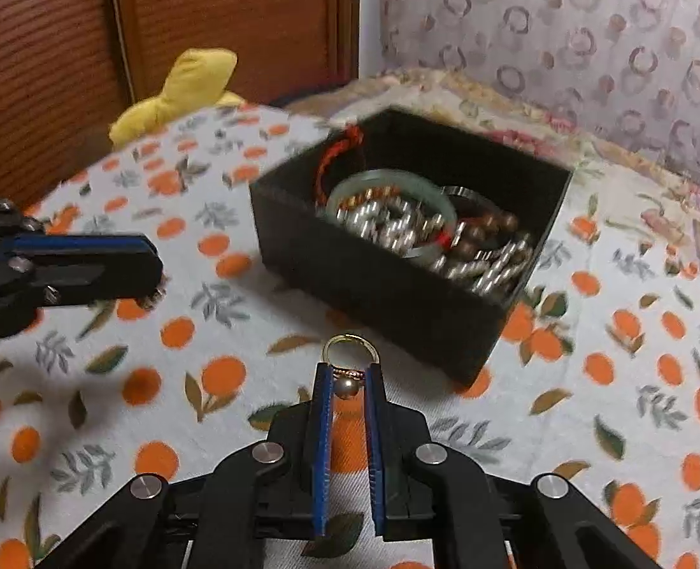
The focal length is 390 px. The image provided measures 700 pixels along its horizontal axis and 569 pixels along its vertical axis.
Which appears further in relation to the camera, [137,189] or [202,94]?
[202,94]

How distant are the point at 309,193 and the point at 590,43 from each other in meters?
1.911

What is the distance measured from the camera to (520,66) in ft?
5.262

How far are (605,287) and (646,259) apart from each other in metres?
0.063

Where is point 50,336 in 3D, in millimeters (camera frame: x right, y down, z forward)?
(-177, 31, 180)

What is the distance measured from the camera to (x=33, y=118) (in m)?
0.536

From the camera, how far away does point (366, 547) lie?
120 mm

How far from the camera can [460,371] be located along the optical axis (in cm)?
16.1

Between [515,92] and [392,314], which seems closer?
[392,314]

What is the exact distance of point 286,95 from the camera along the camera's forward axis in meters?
1.068

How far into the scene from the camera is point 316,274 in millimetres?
187

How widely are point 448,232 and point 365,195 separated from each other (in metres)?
0.054

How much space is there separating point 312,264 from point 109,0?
815mm

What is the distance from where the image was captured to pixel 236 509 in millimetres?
62

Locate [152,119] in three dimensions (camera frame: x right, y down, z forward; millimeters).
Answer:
(-294, -245, 495)

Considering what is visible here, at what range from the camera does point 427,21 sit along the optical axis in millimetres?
1720

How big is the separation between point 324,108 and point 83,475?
1000 millimetres

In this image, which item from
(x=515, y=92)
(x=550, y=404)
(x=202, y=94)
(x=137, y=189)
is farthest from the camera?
(x=515, y=92)

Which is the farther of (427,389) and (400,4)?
(400,4)

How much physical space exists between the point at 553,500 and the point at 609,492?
0.109 m

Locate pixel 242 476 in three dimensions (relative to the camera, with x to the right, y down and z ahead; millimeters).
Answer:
(-22, 39, 71)

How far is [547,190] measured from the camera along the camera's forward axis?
20.8cm

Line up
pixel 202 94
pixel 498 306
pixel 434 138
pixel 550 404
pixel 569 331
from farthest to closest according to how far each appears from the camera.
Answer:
pixel 202 94, pixel 434 138, pixel 569 331, pixel 550 404, pixel 498 306
